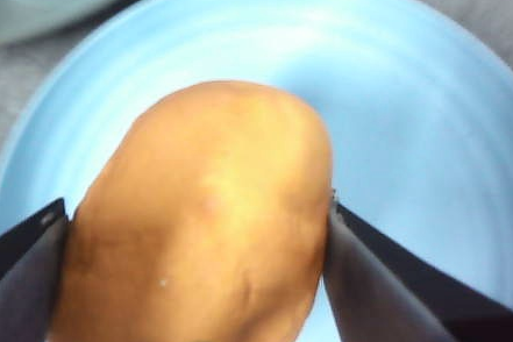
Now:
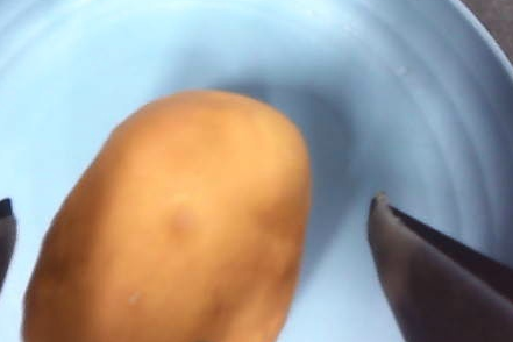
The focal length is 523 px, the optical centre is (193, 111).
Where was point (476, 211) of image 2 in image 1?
out of view
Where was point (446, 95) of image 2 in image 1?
[501, 156]
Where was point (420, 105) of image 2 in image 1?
[479, 161]
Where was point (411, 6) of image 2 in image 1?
[480, 81]
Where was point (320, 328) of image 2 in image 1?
hidden
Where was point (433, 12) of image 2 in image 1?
[498, 88]
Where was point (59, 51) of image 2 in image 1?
[183, 82]
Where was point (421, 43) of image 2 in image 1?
[485, 112]
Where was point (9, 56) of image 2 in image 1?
[143, 81]
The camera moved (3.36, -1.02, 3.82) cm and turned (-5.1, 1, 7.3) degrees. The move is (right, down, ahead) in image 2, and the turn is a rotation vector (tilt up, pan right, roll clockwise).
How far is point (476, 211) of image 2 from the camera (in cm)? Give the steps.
In image 1: out of view, so can't triangulate
Depth by eye ≈ 14.6 cm
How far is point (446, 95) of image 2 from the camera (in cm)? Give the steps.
In image 1: (501, 156)
Lens distortion: small
Corrected for the turn = (501, 156) rotated by (5.1, -1, -7.3) degrees = (489, 71)
Shift in x = 489 - 446 = 43 px
Pixels from centre = 489 - 193 = 296 px
Depth = (focal length * move right - pixels from centre * move ahead) / shift = (523 * 3.36 - 296 * 3.82) / 43 = (1757.28 - 1130.72) / 43 = 626.56 / 43 = 14.6 cm
